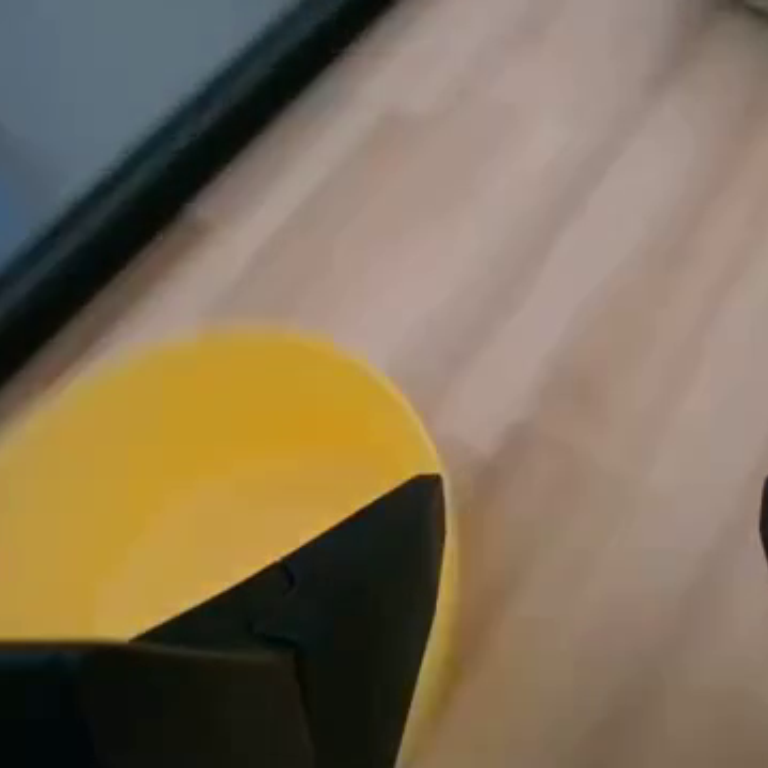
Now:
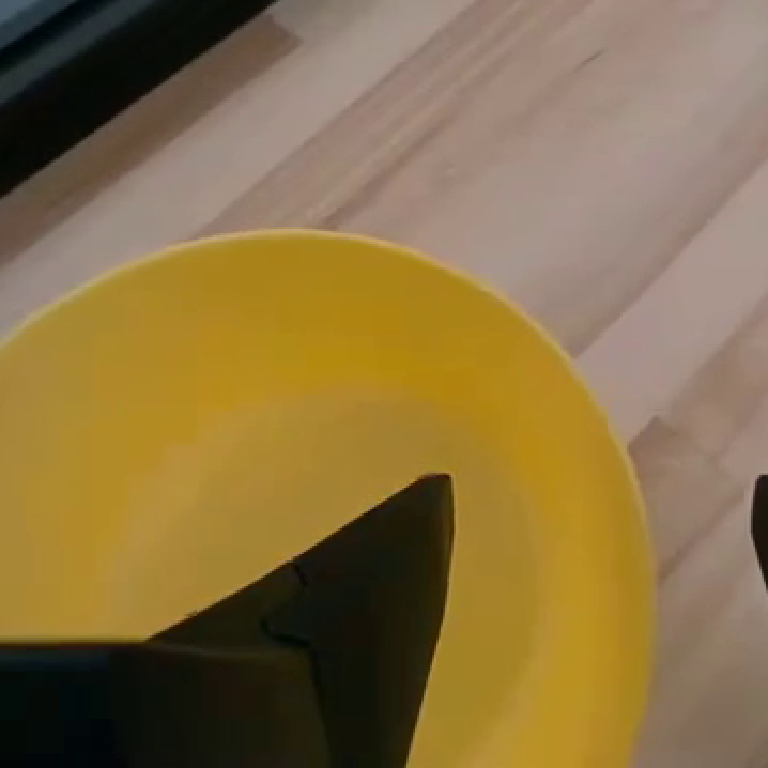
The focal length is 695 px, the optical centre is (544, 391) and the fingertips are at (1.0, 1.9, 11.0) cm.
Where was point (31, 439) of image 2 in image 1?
[23, 534]
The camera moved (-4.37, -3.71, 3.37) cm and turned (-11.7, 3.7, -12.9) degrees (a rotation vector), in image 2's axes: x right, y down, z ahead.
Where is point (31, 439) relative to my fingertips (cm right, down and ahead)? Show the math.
Same point in image 1: (23, 534)
Lens distortion: small
With the camera's turn undone = (23, 534) rotated by (11.7, -3.7, 12.9) degrees = (-52, 265)
Shift in y = 265 − 439 = -174 px
Pixels from centre = 265 − 391 = -126 px
Depth = (focal length × move down − pixels from centre × move ahead) / shift = (695 × (-3.71) − (-126) × 3.37) / (-174) = (-2578.45 − (-424.62)) / (-174) = -2153.83 / (-174) = 12.4 cm
Right of the camera ≈ -9.3 cm
Down from the camera ≈ 0.9 cm
From the fingertips = (right, down, depth) − fingertips = (-9.3, 0.9, 12.4) − (1.0, 1.9, 11.0) = (-10.3, -1.0, 1.4) cm
Between the fingers? no
